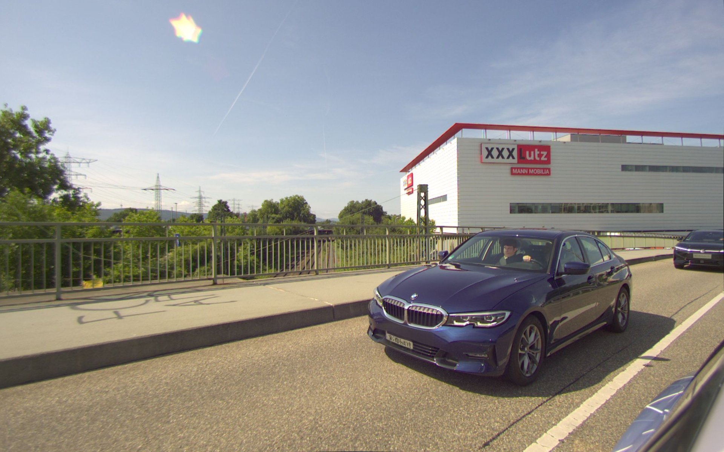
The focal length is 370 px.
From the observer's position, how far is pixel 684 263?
1464cm

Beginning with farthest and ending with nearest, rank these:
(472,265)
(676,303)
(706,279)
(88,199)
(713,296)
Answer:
(88,199) > (706,279) > (713,296) > (676,303) > (472,265)

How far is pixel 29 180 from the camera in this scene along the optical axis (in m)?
31.8

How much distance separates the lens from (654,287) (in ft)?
30.6

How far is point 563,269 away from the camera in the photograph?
170 inches

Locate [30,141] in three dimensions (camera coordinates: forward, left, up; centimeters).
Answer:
(3077, 2682, 638)

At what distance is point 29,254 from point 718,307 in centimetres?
2395

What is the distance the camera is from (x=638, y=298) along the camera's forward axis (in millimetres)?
7771

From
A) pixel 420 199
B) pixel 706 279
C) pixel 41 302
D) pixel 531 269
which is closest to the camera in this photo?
pixel 531 269

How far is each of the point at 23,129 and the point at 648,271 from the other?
4207 centimetres

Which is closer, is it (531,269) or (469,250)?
(531,269)

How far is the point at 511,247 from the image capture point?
502 cm

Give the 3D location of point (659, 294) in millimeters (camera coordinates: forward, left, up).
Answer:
(8335, -6734, -1561)

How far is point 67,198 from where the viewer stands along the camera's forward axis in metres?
36.5

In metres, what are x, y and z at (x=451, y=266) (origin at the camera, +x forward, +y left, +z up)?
(4.57, -1.15, -0.53)

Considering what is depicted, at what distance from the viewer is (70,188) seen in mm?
36615

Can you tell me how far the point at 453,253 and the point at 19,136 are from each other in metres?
38.5

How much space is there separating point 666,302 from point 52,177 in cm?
4488

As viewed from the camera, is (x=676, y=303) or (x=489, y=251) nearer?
(x=489, y=251)

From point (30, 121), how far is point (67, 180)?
739cm

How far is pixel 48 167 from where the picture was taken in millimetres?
36888

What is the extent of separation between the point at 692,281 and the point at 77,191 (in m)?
46.1

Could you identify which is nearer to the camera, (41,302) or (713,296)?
(41,302)
